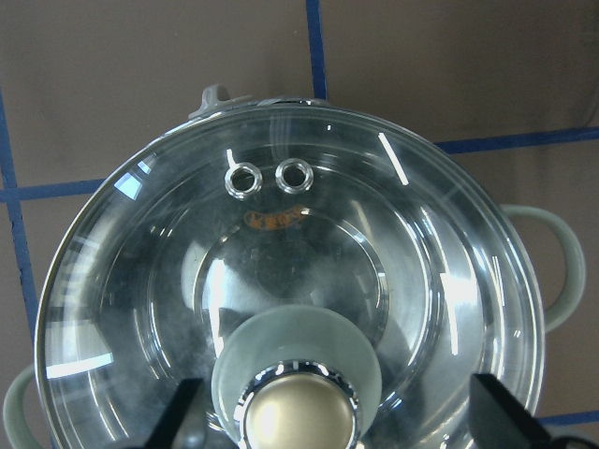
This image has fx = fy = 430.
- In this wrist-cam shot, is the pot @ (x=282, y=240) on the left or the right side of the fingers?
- left
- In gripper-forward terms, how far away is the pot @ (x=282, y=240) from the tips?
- approximately 9.1 centimetres
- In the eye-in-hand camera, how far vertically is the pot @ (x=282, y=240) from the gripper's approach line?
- 4.1 centimetres up
